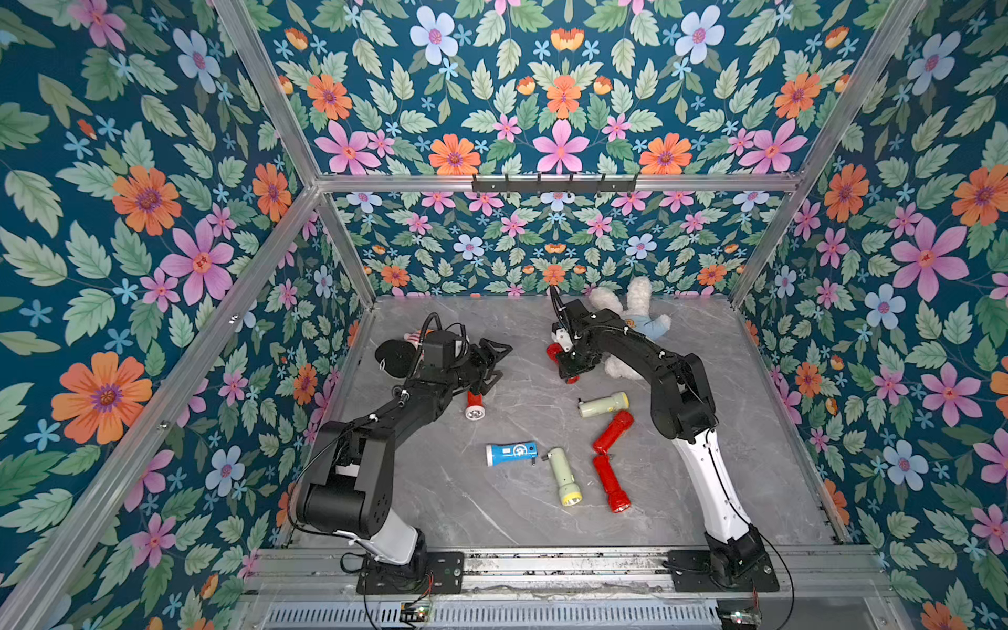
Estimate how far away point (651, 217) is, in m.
1.049
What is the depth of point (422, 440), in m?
0.936
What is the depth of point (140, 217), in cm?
55.6
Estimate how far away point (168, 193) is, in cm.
59.7
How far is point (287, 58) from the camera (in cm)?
75.8
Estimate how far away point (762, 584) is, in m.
0.736
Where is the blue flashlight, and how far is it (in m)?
(494, 453), 0.862 m
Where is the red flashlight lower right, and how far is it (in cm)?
(619, 500), 81.4 cm
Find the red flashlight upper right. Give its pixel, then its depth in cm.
(623, 420), 92.6 cm
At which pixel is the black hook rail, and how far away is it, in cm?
(507, 187), 93.9 cm
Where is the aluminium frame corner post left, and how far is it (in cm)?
(247, 34), 70.8 cm
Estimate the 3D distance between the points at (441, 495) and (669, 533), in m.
0.495
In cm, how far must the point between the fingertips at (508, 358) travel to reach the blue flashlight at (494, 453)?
21.5
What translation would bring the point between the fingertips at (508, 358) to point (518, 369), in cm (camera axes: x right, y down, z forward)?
1.6, 4.0, 15.4
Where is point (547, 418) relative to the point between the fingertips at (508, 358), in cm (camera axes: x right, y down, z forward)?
9.4, 15.4, 6.6
